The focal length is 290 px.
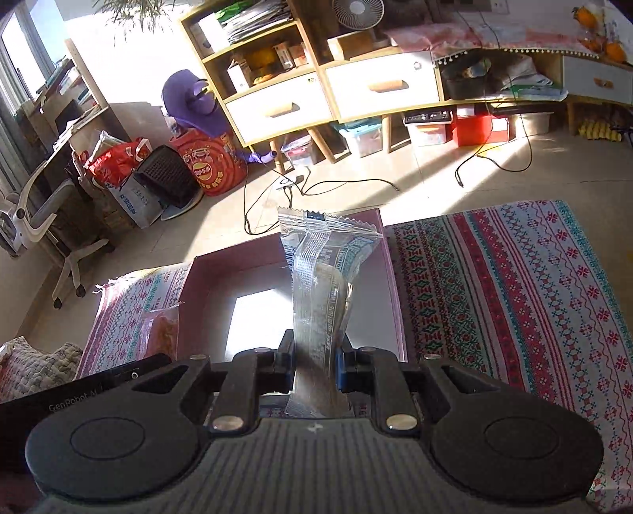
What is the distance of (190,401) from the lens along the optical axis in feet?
0.217

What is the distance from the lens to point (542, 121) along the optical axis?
0.794 meters

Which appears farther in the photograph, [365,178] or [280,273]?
[365,178]

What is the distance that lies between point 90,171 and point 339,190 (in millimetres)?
1300

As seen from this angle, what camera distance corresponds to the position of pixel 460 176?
848 mm

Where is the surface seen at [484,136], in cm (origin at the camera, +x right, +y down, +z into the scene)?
(63.8, -49.6, 88.8)

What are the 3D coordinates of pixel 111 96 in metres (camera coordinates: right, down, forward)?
(-1.109, -0.946, 1.117)

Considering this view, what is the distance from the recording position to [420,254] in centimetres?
31.4

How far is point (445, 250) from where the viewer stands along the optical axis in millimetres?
303

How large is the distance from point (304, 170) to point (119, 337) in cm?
96.6

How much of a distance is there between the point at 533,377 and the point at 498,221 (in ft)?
0.634

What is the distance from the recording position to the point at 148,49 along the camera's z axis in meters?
0.920

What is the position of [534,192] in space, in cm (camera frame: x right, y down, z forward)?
(68.3, -23.6, 70.2)

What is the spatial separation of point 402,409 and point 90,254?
1973mm

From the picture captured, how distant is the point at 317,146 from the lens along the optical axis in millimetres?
1122

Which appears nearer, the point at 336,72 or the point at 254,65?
the point at 336,72

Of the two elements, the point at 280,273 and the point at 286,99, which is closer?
the point at 280,273

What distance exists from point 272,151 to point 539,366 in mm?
1102

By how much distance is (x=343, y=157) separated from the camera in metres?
1.137

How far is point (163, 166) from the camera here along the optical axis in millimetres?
1259

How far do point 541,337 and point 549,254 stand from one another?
107 millimetres

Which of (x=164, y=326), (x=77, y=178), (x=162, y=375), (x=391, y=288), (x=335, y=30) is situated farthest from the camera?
(x=77, y=178)

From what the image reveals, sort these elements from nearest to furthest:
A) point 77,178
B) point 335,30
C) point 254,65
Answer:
point 335,30 → point 254,65 → point 77,178
